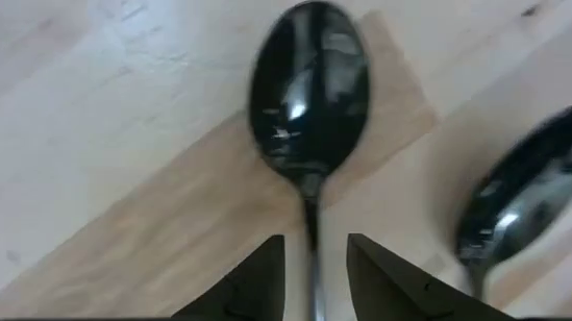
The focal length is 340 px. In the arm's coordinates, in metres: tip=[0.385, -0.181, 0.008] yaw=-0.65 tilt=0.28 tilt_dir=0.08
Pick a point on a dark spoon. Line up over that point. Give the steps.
Dark spoon: pixel (309, 89)
Going straight down, the gripper lands at: (309, 237)
Error right in the picture ≈ -0.005 m
Error up in the picture ≈ 0.050 m
Picture right, in the arm's axes = (cos(yaw), sin(yaw)) = (cos(-0.65), sin(-0.65)) = (0.796, -0.605)
Picture up, in the arm's axes = (-sin(yaw), cos(yaw)) = (0.605, 0.796)
Move = error right * picture right + error up * picture up = -0.005 * (0.796, -0.605) + 0.050 * (0.605, 0.796) = (0.026, 0.043) m
New position = tip + move = (0.385, -0.181) + (0.026, 0.043) = (0.411, -0.138) m
Length of the move = sqrt(0.026^2 + 0.043^2) = 0.050 m
Lined up to begin with (within 0.02 m)? 0.050 >= 0.02, so no
